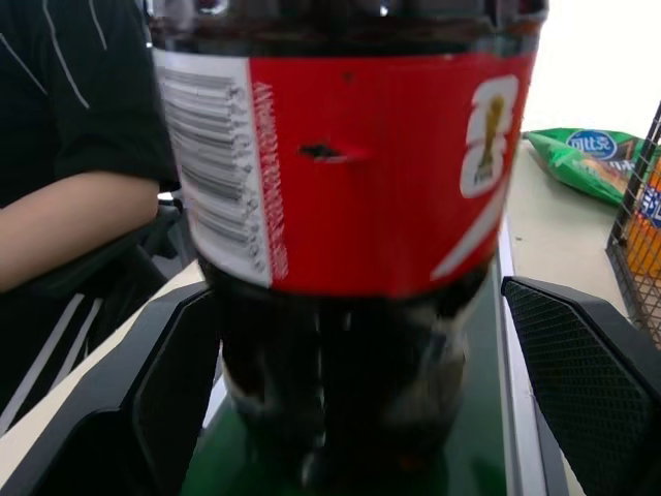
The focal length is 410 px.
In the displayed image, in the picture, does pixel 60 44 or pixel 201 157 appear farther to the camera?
pixel 60 44

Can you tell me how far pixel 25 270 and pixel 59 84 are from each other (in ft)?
0.648

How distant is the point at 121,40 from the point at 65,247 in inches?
9.27

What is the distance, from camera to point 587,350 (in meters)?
0.068

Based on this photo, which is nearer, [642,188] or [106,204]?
[642,188]

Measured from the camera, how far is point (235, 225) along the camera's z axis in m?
0.069

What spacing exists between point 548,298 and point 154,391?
7.4 centimetres

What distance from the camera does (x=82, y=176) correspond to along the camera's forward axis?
1.476 ft

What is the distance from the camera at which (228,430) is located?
0.356 ft

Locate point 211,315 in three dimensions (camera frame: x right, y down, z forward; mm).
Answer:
(-25, 14, 84)

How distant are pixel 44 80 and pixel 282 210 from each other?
501 mm

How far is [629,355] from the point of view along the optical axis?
0.200 feet

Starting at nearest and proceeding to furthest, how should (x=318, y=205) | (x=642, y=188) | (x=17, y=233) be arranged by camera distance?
1. (x=318, y=205)
2. (x=642, y=188)
3. (x=17, y=233)

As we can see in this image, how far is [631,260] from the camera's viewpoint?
27.5 centimetres

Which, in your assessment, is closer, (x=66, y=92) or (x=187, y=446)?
(x=187, y=446)

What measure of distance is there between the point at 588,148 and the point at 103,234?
0.531 metres

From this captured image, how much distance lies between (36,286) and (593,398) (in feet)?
1.644

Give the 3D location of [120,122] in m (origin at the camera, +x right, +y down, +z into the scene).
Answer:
(-0.237, -0.144, 0.458)

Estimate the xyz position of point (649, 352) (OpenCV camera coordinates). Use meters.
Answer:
(0.050, 0.016, 0.063)

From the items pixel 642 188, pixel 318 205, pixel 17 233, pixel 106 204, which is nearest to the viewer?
pixel 318 205

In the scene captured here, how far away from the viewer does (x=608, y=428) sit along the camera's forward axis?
0.205 feet

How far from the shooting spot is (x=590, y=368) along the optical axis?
67mm

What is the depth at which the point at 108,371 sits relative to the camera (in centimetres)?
6.1
